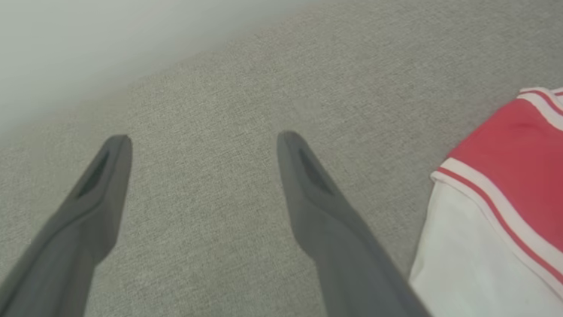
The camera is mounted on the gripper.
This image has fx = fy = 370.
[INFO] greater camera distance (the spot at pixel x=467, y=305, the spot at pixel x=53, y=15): the spot at pixel x=53, y=15
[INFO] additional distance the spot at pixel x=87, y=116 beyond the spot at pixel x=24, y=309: 29.5 cm
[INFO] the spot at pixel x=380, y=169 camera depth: 25.9 cm
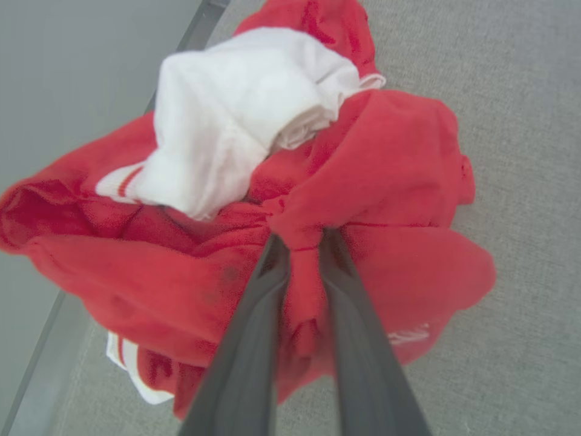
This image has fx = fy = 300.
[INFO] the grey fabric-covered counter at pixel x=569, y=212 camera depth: 14.6 cm
